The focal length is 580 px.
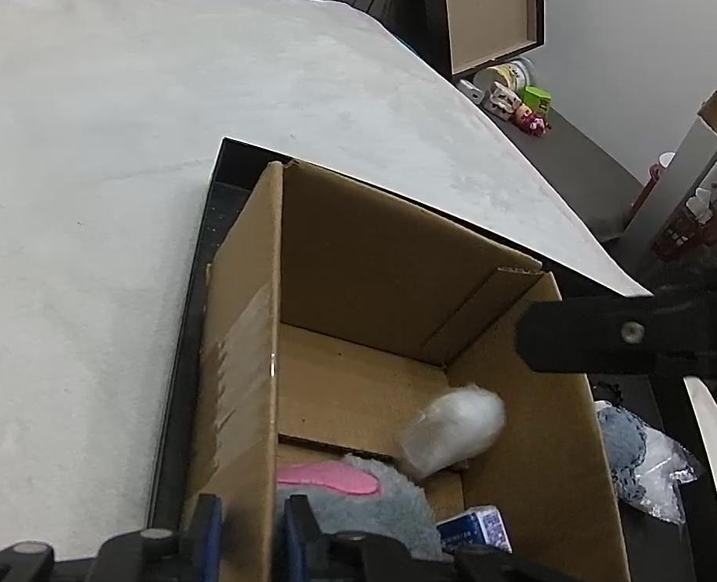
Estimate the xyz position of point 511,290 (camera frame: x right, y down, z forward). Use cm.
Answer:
(8.0, -0.2, 29.7)

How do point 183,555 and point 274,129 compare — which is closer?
point 183,555

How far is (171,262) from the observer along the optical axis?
0.316 m

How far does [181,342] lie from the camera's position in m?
0.243

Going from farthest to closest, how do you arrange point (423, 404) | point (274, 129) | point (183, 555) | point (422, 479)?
1. point (274, 129)
2. point (423, 404)
3. point (422, 479)
4. point (183, 555)

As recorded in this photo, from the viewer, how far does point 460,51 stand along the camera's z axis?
31.85 inches

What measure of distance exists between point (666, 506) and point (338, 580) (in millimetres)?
343

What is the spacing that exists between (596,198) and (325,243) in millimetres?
670

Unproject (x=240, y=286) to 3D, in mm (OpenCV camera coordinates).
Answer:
(-42, -2, 207)

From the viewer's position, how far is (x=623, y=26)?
94.2 cm

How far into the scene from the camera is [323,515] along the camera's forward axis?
0.153 metres

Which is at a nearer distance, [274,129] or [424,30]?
[274,129]

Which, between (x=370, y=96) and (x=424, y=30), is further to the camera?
(x=424, y=30)

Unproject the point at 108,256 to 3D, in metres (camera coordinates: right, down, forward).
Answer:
(-0.136, -0.022, 0.299)

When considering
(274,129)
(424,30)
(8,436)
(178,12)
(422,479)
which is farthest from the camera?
(424,30)

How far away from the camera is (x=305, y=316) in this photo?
301mm

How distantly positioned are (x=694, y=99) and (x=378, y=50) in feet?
2.031

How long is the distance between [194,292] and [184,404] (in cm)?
6.3

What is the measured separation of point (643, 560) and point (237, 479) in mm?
326

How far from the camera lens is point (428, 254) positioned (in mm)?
278

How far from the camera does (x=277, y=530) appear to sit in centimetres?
14.0

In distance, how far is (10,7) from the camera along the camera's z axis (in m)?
0.452

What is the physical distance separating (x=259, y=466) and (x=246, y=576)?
0.096ft
